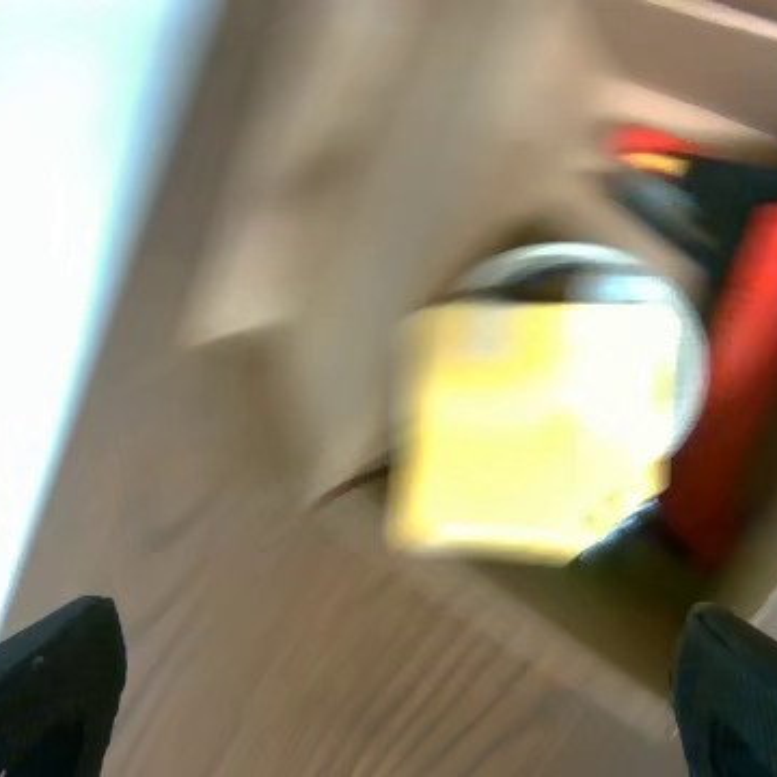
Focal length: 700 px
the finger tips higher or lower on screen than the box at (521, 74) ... lower
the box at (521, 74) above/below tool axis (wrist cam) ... 0.062 meters up
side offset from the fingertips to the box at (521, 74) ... 0.057 meters to the right
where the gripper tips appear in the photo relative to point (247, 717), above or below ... above
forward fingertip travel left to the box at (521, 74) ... 0.266 meters
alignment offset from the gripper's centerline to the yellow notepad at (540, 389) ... 0.046 meters to the right, 0.022 meters down
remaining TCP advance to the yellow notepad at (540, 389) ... 0.121 meters
